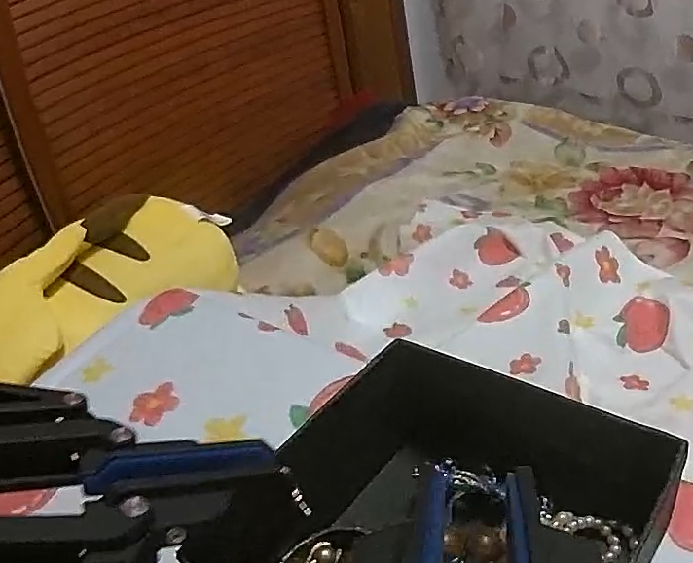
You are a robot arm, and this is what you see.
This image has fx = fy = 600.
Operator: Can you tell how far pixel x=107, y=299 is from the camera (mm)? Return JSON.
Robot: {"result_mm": 682}
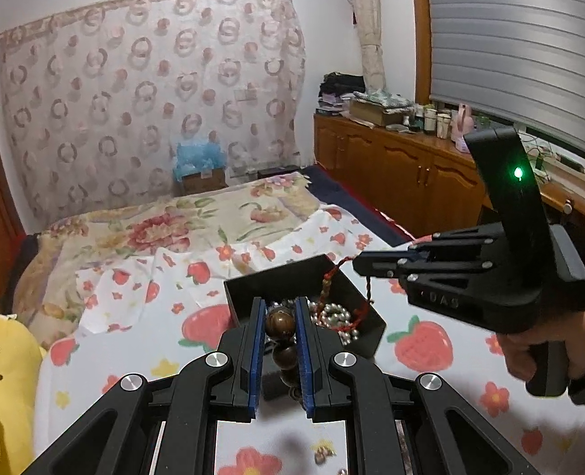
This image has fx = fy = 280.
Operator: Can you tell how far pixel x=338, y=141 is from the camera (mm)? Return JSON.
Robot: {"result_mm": 2035}
